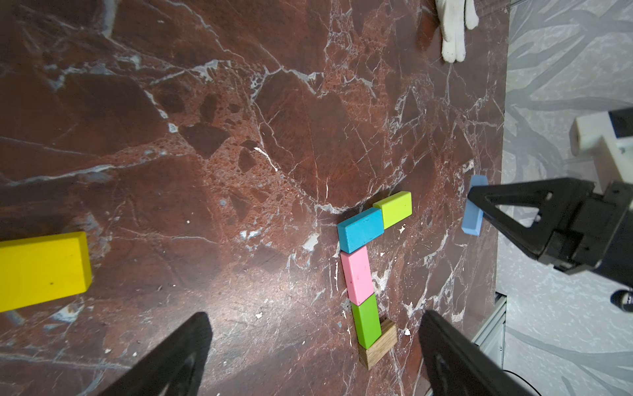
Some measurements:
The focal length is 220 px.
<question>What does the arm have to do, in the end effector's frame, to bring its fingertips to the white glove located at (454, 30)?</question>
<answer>It's 21.4 cm to the right, 14.8 cm up and 34.9 cm forward.</answer>
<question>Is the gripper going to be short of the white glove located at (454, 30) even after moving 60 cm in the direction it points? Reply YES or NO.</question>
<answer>NO.</answer>
